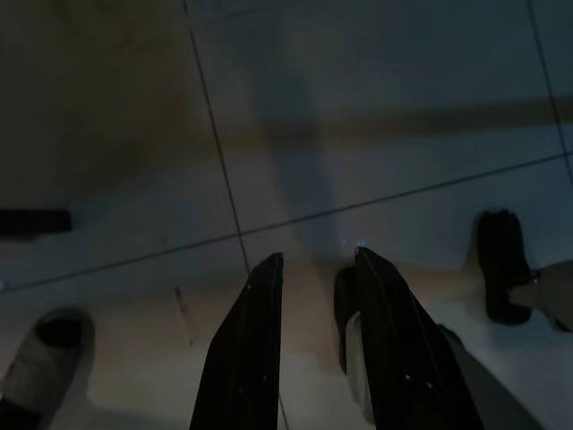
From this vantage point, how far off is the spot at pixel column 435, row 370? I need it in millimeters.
approximately 68 millimeters
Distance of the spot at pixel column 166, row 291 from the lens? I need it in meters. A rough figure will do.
approximately 0.66 meters
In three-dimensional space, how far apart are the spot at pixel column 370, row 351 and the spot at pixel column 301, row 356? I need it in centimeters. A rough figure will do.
approximately 60 centimeters
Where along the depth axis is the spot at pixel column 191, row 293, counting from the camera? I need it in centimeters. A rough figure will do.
approximately 65 centimeters
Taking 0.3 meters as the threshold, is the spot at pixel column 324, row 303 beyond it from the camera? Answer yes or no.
yes
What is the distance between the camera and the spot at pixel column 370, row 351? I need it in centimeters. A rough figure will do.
approximately 8 centimeters
